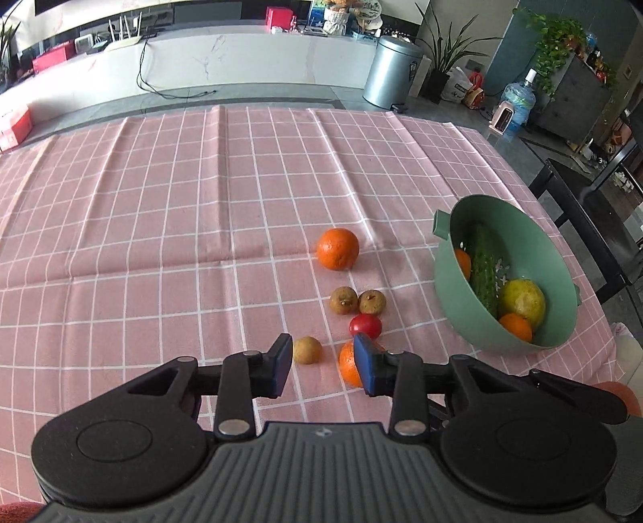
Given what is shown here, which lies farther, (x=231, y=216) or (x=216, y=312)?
(x=231, y=216)

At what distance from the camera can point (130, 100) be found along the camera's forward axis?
1152mm

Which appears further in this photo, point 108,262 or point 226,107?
point 226,107

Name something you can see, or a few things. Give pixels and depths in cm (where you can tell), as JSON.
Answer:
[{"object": "green colander", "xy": [451, 257], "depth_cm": 25.3}, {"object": "black chair", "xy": [594, 225]}, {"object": "cloth", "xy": [201, 181], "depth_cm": 34.8}, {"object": "red tomato", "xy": [365, 325], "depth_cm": 26.0}]

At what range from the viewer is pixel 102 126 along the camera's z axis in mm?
389

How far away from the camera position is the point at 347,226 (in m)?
0.350

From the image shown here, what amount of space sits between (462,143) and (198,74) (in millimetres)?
1382

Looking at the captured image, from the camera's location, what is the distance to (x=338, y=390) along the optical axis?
0.244 metres

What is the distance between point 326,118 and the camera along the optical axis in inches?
19.31

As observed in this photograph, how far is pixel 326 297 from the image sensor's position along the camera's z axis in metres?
0.293

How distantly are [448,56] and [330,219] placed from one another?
1.936m

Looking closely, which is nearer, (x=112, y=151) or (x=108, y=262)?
(x=108, y=262)

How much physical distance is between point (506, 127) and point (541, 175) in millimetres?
1482

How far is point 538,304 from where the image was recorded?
0.268 m

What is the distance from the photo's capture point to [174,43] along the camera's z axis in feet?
3.376

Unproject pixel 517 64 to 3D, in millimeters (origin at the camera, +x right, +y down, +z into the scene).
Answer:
(1686, -1769, 1727)

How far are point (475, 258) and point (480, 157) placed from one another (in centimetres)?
36.1

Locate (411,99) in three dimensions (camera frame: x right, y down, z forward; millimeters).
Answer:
(571, -1093, 1662)
